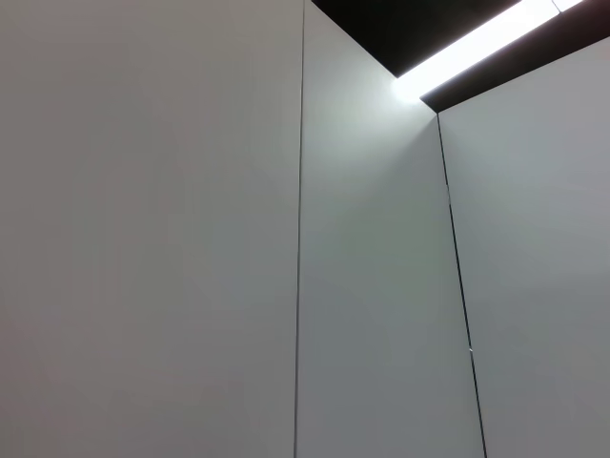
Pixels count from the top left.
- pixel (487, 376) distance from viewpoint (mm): 998
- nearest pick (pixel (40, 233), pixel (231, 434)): pixel (40, 233)
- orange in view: N
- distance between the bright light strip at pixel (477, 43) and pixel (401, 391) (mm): 2319
